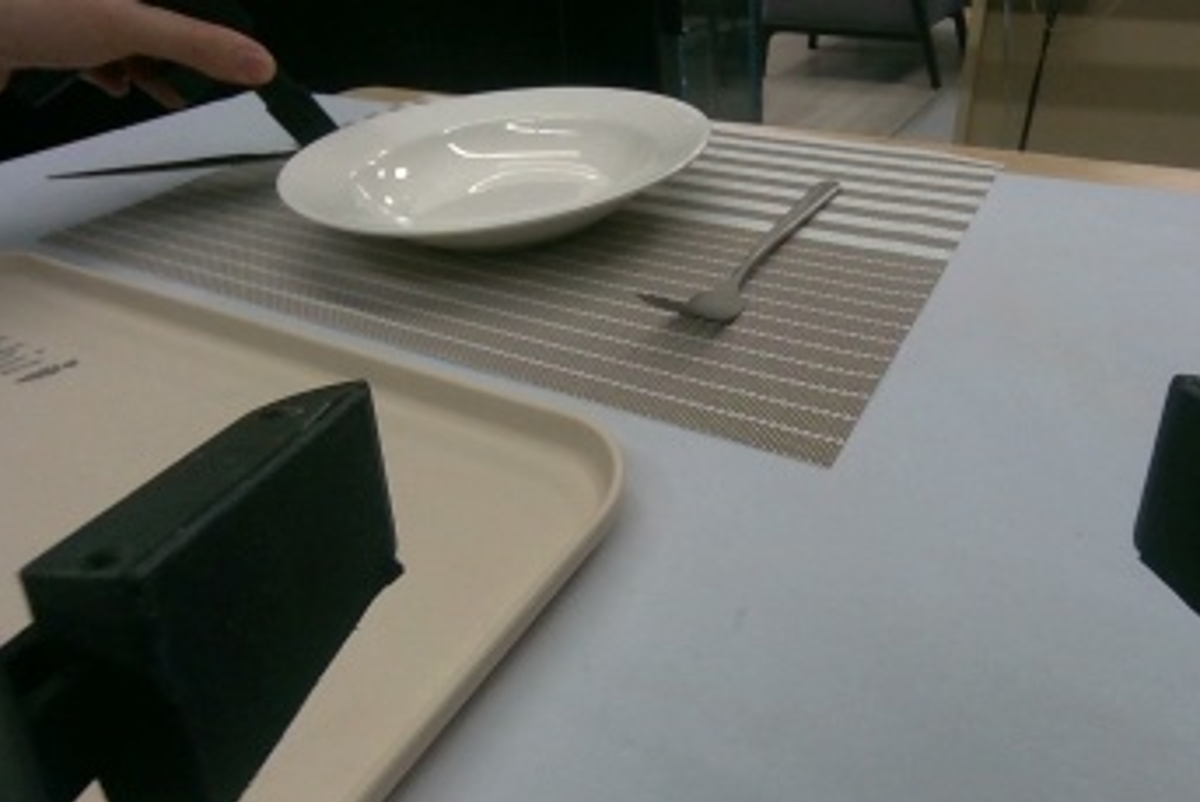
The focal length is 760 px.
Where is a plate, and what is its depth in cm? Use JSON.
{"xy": [491, 169], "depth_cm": 43.6}
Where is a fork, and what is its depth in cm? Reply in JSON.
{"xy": [718, 306], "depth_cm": 31.1}
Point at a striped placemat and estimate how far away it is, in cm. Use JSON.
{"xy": [533, 313], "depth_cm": 31.6}
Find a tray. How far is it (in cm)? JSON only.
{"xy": [113, 372], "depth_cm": 28.9}
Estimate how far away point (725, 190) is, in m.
0.417
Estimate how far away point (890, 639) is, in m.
0.181
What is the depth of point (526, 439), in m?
0.241
